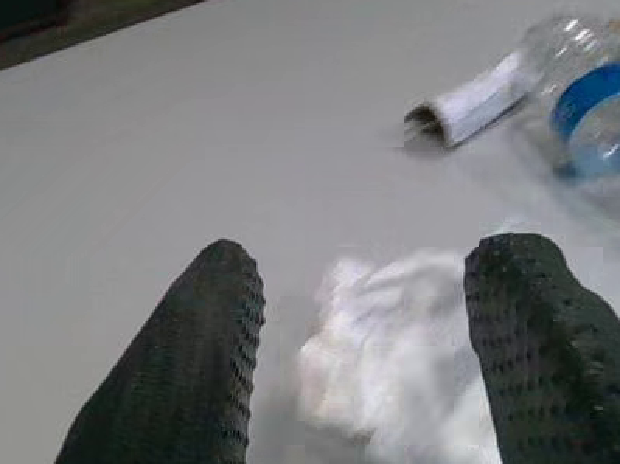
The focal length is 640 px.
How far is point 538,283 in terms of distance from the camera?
7.9cm

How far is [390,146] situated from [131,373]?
0.298 meters

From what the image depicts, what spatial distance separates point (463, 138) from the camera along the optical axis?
1.085ft

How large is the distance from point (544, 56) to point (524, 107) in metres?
0.031

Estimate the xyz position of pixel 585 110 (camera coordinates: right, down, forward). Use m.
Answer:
(0.121, -0.054, 0.277)

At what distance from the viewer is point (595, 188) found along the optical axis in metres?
0.283

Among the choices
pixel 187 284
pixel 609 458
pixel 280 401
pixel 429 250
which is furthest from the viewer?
pixel 429 250

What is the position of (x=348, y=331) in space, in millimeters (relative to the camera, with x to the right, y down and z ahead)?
(15, 37, 234)

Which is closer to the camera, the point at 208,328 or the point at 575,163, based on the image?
the point at 208,328

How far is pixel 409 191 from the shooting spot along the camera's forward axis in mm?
313

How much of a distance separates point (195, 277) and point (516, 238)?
0.047 m

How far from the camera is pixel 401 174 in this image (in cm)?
32.6

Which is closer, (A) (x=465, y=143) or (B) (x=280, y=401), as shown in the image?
(B) (x=280, y=401)

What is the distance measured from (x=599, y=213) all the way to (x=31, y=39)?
872mm

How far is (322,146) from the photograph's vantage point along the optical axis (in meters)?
0.360

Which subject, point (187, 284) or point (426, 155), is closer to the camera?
point (187, 284)

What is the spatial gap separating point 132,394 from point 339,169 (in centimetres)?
28.0

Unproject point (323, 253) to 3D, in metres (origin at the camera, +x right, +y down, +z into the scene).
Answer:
(0.006, 0.009, 0.278)

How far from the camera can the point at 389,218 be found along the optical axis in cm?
29.6

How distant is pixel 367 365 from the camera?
22.0cm

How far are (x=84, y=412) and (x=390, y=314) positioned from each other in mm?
185

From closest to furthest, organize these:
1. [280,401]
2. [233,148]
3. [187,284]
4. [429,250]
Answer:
[187,284], [280,401], [429,250], [233,148]

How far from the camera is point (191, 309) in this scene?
7.6 cm
